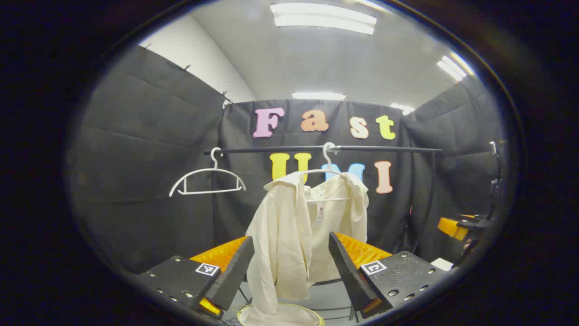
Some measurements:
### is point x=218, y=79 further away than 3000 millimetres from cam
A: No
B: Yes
A: No

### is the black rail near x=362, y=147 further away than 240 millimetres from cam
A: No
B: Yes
B: Yes

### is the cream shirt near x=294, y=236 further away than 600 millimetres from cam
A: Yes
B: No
B: No

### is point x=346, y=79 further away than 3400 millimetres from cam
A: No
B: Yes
A: No

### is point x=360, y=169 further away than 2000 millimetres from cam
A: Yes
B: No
B: No

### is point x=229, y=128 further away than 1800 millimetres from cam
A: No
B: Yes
A: No

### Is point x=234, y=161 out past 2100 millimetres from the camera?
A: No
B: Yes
A: No

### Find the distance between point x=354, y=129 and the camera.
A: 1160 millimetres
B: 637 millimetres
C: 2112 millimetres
A: 1160 millimetres

